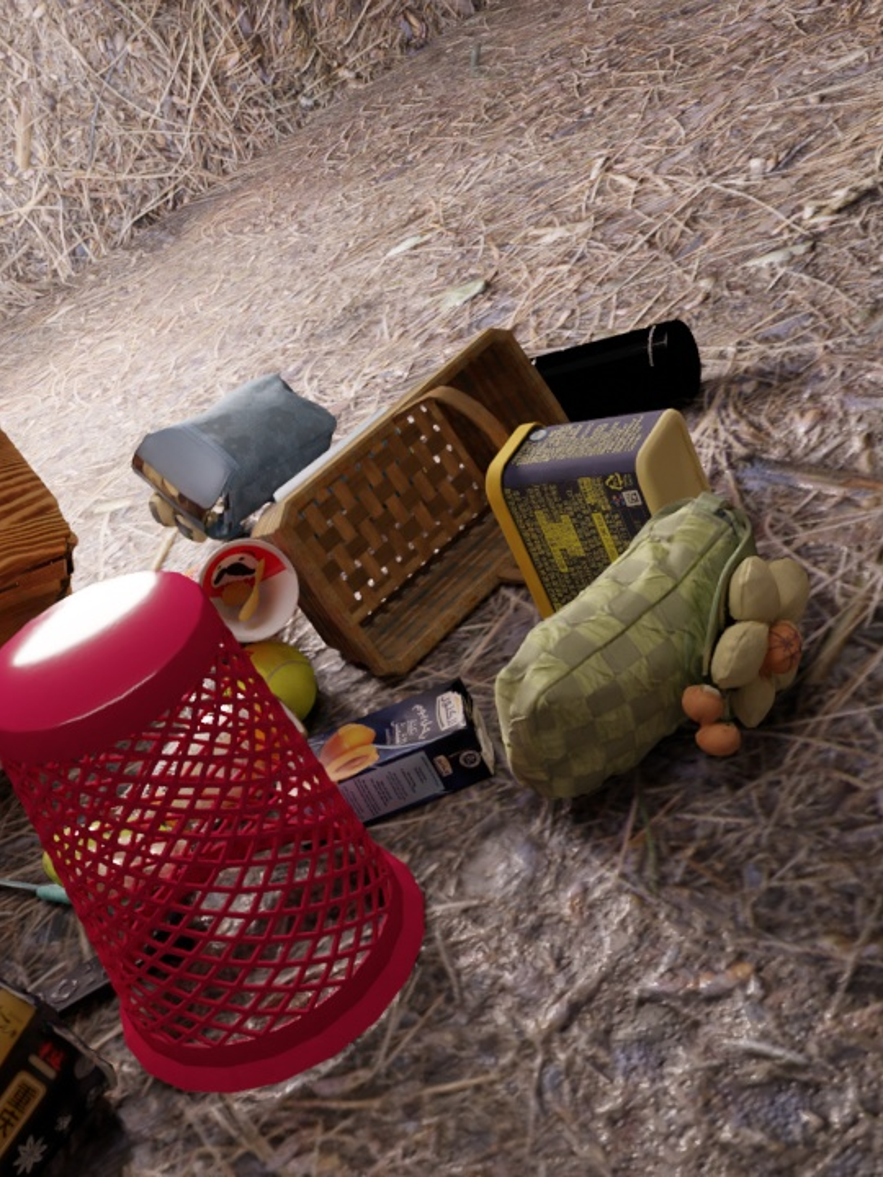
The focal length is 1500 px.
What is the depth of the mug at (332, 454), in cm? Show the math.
Edge pixels: (395, 401), (263, 535)
Physical size across the line of sight ~ 16.1 cm
Apparent size = sqrt((395 - 263)**2 + (535 - 401)**2) = 188 px
Distance = focal length * physical size / apparent size = 1500 * 16.1 / 188 = 128.5 cm
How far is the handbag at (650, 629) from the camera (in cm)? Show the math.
Edge pixels: (537, 793), (793, 561)
Physical size across the line of sight ~ 18.6 cm
Apparent size = sqrt((793 - 537)**2 + (793 - 561)**2) = 345 px
Distance = focal length * physical size / apparent size = 1500 * 18.6 / 345 = 80.9 cm
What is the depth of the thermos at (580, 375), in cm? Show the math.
Edge pixels: (424, 385), (701, 369)
Physical size across the line of sight ~ 22.9 cm
Apparent size = sqrt((701 - 424)**2 + (385 - 369)**2) = 277 px
Distance = focal length * physical size / apparent size = 1500 * 22.9 / 277 = 124.0 cm
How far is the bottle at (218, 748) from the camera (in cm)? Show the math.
Edge pixels: (286, 708), (180, 816)
Physical size across the line of sight ~ 10.0 cm
Apparent size = sqrt((286 - 180)**2 + (816 - 708)**2) = 151 px
Distance = focal length * physical size / apparent size = 1500 * 10.0 / 151 = 99.3 cm
